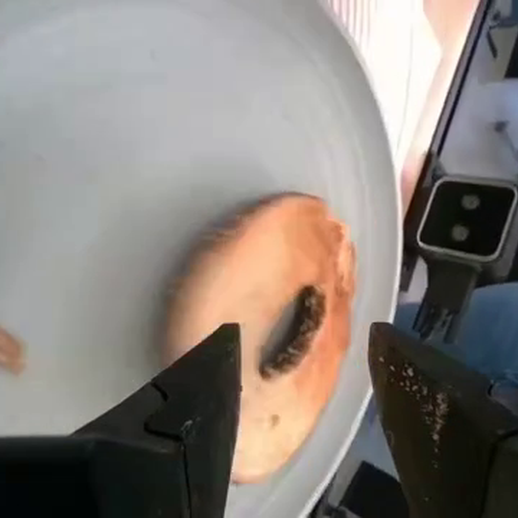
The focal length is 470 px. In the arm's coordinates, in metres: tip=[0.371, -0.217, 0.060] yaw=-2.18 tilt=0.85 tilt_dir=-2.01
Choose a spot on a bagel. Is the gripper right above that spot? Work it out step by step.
Bagel: at (259, 331)
Where the gripper would land: (193, 308)
Gap right in the image ≈ 0.024 m
Gap up in the image ≈ -0.014 m
Image right, in the arm's axes = (cos(yaw), sin(yaw)) = (cos(-2.18), sin(-2.18)) = (-0.572, -0.820)
Image up, in the arm's axes = (-sin(yaw), cos(yaw)) = (0.820, -0.572)
Move = gap right * image right + gap up * image up = 0.024 * (-0.572, -0.820) + (-0.014) * (0.820, -0.572) = (-0.025, -0.012) m
New position = tip + move = (0.371, -0.217) + (-0.025, -0.012) = (0.346, -0.229) m
Length of the move = sqrt((-0.025)^2 + (-0.012)^2) = 0.028 m
Lined up (within 0.02 m)? 0.028 >= 0.02, so no
